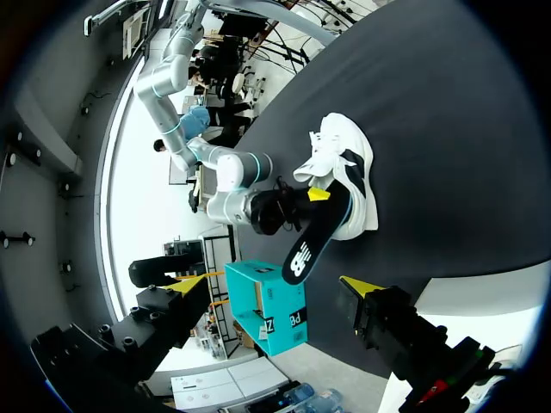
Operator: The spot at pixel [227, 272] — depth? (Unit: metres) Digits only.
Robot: 0.83
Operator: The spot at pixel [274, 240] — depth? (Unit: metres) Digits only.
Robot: 0.71
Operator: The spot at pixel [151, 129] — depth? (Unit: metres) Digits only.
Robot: 2.73
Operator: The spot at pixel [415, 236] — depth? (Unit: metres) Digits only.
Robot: 0.26
